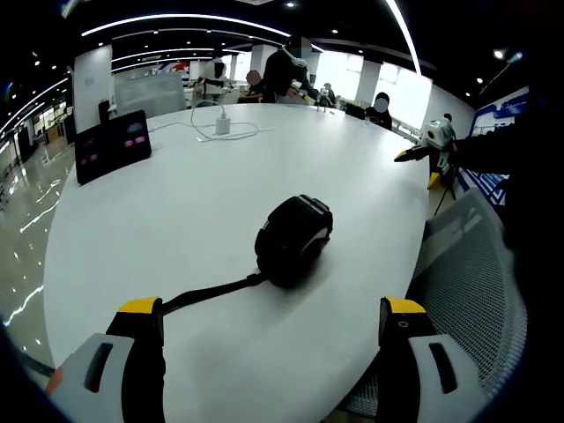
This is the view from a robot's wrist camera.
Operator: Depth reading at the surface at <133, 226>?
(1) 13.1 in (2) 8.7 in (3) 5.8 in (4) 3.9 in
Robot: (2)
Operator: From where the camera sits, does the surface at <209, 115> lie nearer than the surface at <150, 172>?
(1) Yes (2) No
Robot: (2)
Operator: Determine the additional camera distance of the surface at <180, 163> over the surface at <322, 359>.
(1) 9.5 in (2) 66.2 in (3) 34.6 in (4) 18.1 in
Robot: (1)
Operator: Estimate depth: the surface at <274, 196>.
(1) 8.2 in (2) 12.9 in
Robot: (2)
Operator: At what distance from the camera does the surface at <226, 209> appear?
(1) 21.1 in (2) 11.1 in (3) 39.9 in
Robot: (2)
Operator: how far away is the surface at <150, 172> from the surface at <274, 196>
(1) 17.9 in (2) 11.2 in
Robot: (2)
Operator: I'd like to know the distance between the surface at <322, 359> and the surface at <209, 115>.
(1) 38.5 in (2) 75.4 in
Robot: (1)
